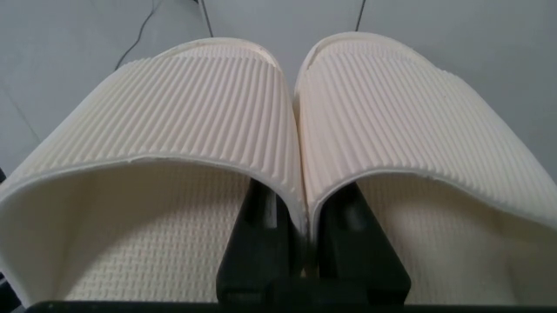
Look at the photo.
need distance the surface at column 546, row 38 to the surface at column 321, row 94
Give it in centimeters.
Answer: approx. 14 centimeters
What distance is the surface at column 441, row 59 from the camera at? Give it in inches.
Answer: approx. 8 inches
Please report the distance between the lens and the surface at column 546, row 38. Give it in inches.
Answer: approx. 6 inches
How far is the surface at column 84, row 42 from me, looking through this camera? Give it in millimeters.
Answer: approx. 1030 millimeters
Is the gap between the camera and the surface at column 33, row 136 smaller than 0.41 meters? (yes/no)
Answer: no
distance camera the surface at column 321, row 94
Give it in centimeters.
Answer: approx. 13 centimeters
